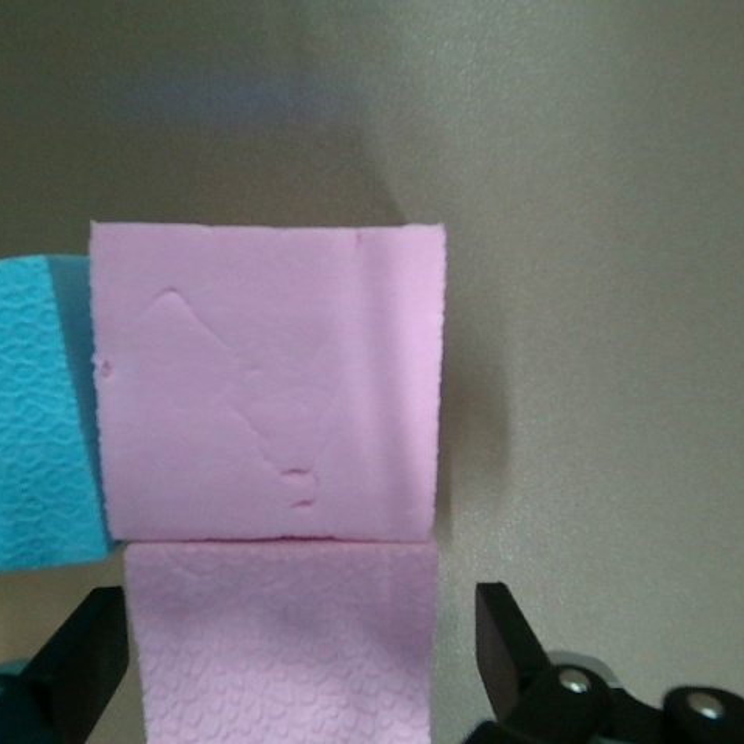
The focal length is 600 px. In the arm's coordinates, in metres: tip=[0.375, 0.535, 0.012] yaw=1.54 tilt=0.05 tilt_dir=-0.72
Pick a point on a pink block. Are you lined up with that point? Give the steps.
Pink block: pixel (281, 639)
Where the gripper would land: (301, 592)
Offset right in the picture ≈ 0.001 m
Offset up in the picture ≈ 0.015 m, after correcting for the viewing angle (in raw pixels, the point is below the landing spot)
Picture right, in the arm's axes = (cos(yaw), sin(yaw)) = (cos(1.54), sin(1.54)) = (0.031, 1.000)
Picture up, in the arm's axes = (-sin(yaw), cos(yaw)) = (-1.000, 0.031)
Move = offset right × picture right + offset up × picture up = 0.001 × (0.031, 1.000) + 0.015 × (-1.000, 0.031) = (-0.015, 0.001) m
New position = tip + move = (0.375, 0.535) + (-0.015, 0.001) = (0.360, 0.536) m
Length of the move = √((-0.015)² + 0.001²) = 0.015 m
Lined up (within 0.02 m)? 0.015 < 0.02, so yes
